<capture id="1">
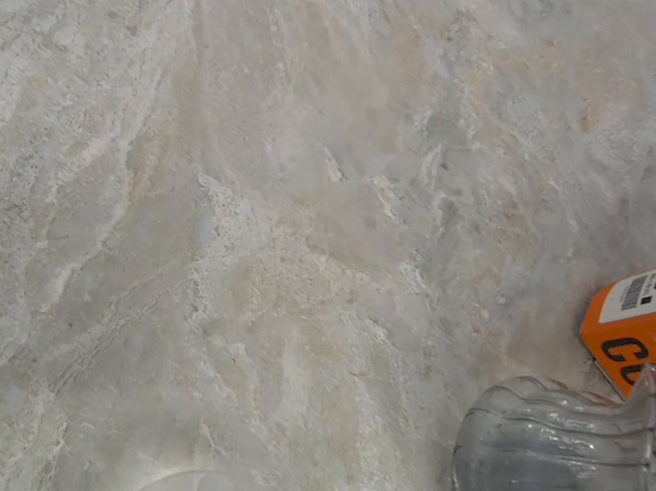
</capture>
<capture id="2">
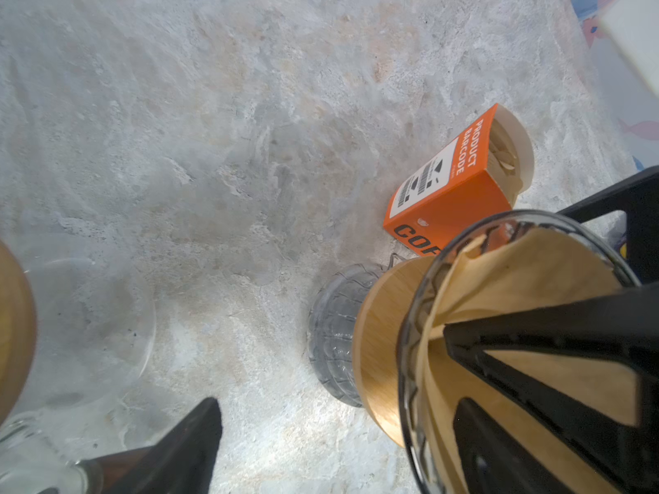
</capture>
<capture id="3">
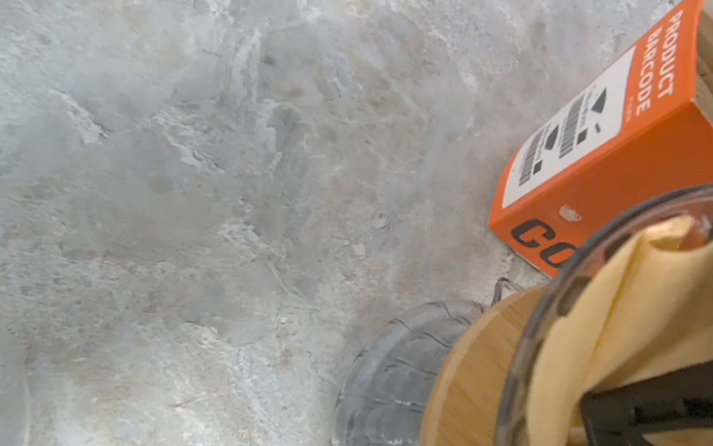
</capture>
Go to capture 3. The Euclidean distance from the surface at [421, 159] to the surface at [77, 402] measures seventeen centimetres.
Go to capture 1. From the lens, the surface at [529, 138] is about forty-one centimetres away.
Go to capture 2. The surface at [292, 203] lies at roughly twenty-five centimetres from the camera.
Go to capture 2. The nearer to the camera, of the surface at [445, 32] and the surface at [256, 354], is the surface at [256, 354].
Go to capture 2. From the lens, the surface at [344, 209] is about twenty-six centimetres away.
